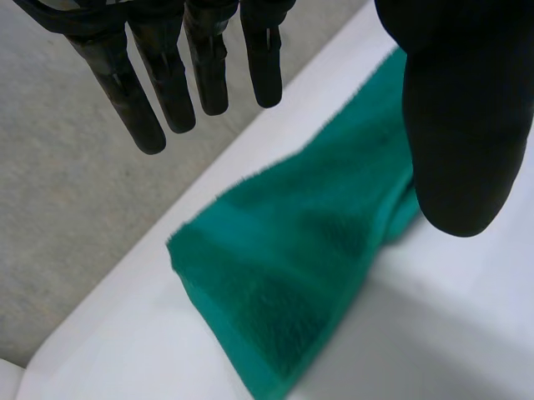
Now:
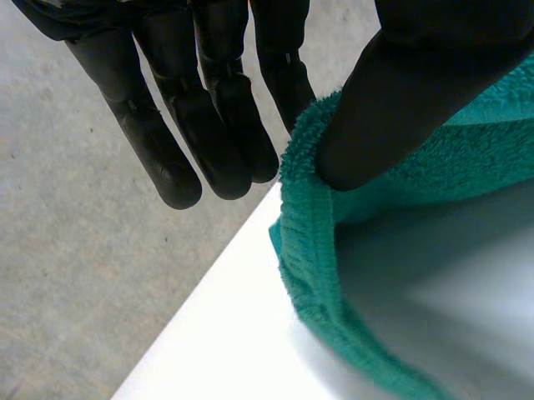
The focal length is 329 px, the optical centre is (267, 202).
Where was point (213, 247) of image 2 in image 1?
[175, 187]
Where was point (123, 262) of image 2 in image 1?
[80, 191]
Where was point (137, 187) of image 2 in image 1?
[99, 114]
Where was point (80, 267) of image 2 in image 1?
[31, 192]
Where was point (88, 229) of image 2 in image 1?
[42, 152]
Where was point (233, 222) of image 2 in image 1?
[198, 164]
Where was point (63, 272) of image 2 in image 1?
[12, 194]
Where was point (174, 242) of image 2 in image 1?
[136, 176]
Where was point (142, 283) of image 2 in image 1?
[98, 215]
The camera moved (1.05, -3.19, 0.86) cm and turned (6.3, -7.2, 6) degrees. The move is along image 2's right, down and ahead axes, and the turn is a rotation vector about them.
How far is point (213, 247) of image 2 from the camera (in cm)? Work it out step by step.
Same point in image 1: (175, 187)
Lens distortion: small
With the camera's turn undone = (175, 187) rotated by (-6.3, 7.2, -6) degrees = (219, 230)
Shift in y = 230 - 247 = -17 px
Pixels from centre = 230 - 202 = 28 px
Depth = (focal length * move down - pixels from centre * move ahead) / shift = (329 * (-3.19) - 28 * 0.86) / (-17) = (-1049.51 - 24.08) / (-17) = -1073.59 / (-17) = 63.2 cm
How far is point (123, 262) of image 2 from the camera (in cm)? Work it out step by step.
Same point in image 1: (80, 191)
Lens distortion: small
With the camera's turn undone = (80, 191) rotated by (-6.3, 7.2, -6) degrees = (132, 243)
Shift in y = 243 - 262 = -19 px
Pixels from centre = 243 - 202 = 41 px
Depth = (focal length * move down - pixels from centre * move ahead) / shift = (329 * (-3.19) - 41 * 0.86) / (-19) = (-1049.51 - 35.26) / (-19) = -1084.77 / (-19) = 57.1 cm
